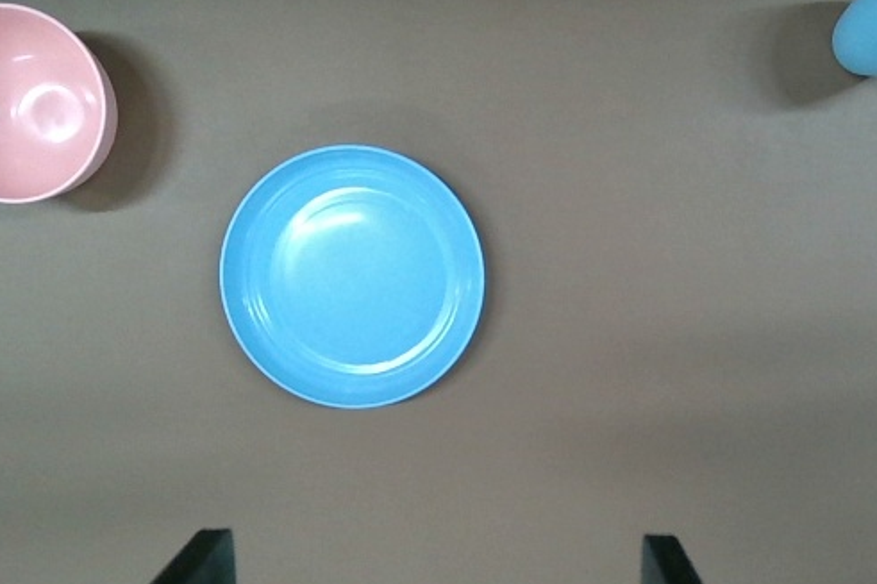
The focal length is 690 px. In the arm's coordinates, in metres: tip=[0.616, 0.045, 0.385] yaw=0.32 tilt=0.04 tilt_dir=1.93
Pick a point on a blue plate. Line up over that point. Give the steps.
Blue plate: pixel (352, 270)
Spot straight below the gripper: (473, 337)
Error right in the image: about -0.094 m
Error up in the image: about 0.054 m
Image right, in the arm's axes = (cos(yaw), sin(yaw)) = (cos(0.32), sin(0.32)) = (0.949, 0.315)
Image up, in the arm's axes = (-sin(yaw), cos(yaw)) = (-0.315, 0.949)
Move = error right * image right + error up * image up = -0.094 * (0.949, 0.315) + 0.054 * (-0.315, 0.949) = (-0.106, 0.022) m
Goal = tip + move = (0.616, 0.045) + (-0.106, 0.022) = (0.510, 0.067) m
Distance to move = sqrt((-0.106)^2 + 0.022^2) = 0.108 m
Lined up before the move (within 0.02 m)? 0.108 >= 0.02, so no
